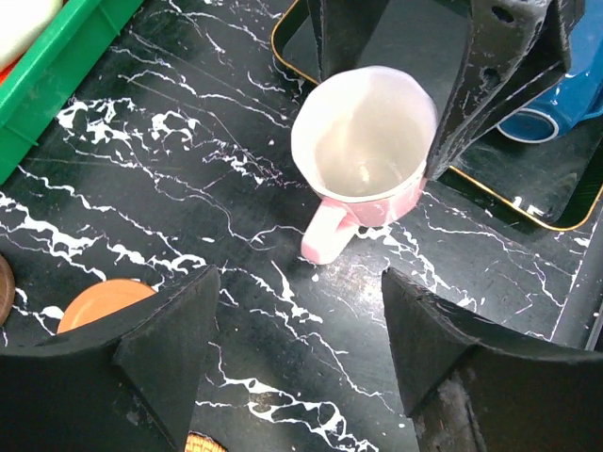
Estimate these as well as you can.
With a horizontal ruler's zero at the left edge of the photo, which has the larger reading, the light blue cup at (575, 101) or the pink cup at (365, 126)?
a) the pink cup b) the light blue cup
b) the light blue cup

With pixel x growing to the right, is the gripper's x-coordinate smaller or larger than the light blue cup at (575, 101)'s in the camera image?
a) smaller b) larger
a) smaller

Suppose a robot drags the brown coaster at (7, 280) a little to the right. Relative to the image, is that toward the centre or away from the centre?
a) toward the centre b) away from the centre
a) toward the centre

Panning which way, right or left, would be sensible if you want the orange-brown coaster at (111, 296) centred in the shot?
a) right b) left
b) left

